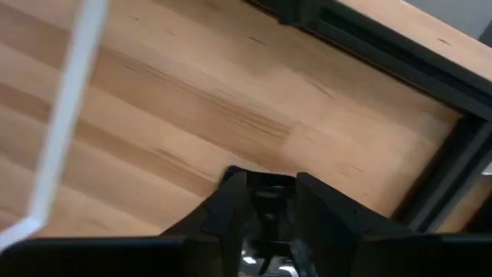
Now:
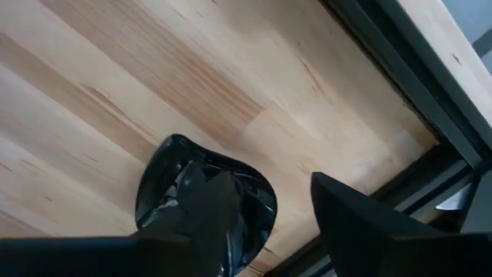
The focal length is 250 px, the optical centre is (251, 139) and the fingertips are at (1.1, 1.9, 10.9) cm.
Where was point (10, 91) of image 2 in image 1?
[104, 166]
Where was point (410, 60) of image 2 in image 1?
[401, 56]
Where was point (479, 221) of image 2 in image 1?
out of view
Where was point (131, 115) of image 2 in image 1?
[190, 161]
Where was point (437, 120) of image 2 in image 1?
[450, 98]
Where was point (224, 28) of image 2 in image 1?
[243, 76]
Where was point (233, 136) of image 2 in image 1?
[273, 157]
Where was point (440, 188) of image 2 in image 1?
[478, 155]
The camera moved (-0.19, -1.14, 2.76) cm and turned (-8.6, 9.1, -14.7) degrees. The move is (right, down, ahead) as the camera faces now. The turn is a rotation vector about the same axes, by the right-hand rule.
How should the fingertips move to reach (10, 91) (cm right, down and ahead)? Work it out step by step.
In image 1: (104, 166)
Lens distortion: small
Corrected for the turn = (104, 166) rotated by (8.6, -9.1, 14.7) degrees = (46, 81)
Disparity in x = 46 - 10 = 36 px
Pixels from centre = 46 - 251 = -205 px
Depth = (focal length * move right - pixels from centre * move ahead) / disparity = (250 * (-0.19) - (-205) * 2.76) / 36 = (-47.5 - (-565.8)) / 36 = 518.3 / 36 = 14.4 cm
Right of the camera: about -14.1 cm
Down from the camera: about -2.8 cm
Offset = (right, down, depth) - fingertips = (-14.1, -2.8, 14.4) - (1.1, 1.9, 10.9) = (-15.2, -4.7, 3.5) cm
Between the fingers? no
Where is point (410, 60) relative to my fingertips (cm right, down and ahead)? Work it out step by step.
In image 1: (401, 56)
Lens distortion: small
Corrected for the turn = (401, 56) rotated by (8.6, -9.1, 14.7) degrees = (377, 57)
Disparity in x = 377 - 410 = -33 px
Pixels from centre = 377 - 251 = 126 px
Depth = (focal length * move right - pixels from centre * move ahead) / disparity = (250 * (-0.19) - 126 * 2.76) / (-33) = (-47.5 - 347.76) / (-33) = -395.26 / (-33) = 12.0 cm
Right of the camera: about 7.8 cm
Down from the camera: about -3.8 cm
Offset = (right, down, depth) - fingertips = (7.8, -3.8, 12.0) - (1.1, 1.9, 10.9) = (6.7, -5.7, 1.1) cm
Between the fingers? no
